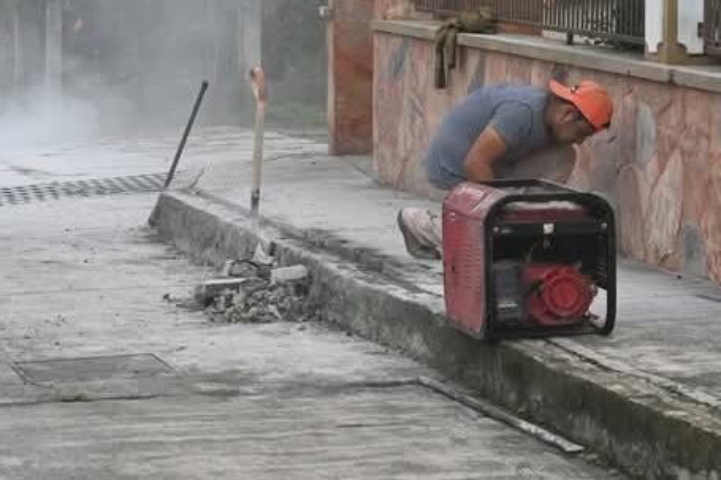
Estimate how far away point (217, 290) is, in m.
12.59
